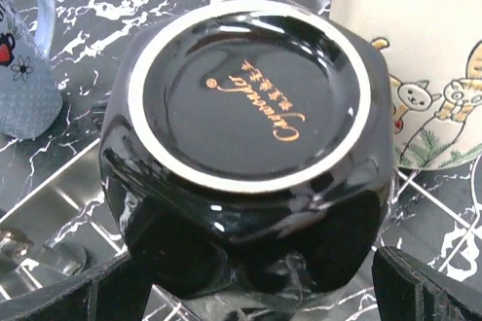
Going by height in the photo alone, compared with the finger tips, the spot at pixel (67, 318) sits lower.
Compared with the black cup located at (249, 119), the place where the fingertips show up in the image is lower.
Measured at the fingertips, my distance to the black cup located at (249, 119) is 7.6 cm.
